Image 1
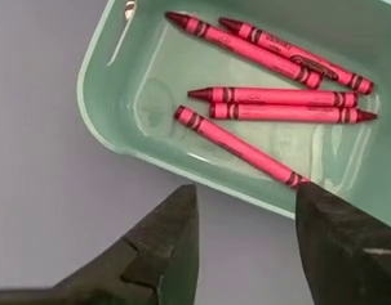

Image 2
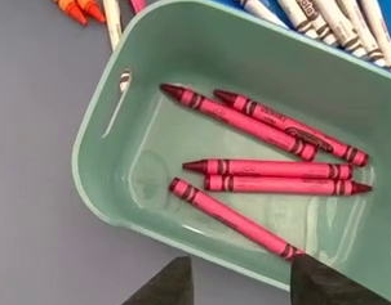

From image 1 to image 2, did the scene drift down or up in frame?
down
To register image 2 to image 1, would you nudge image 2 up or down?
up
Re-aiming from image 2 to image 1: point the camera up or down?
down
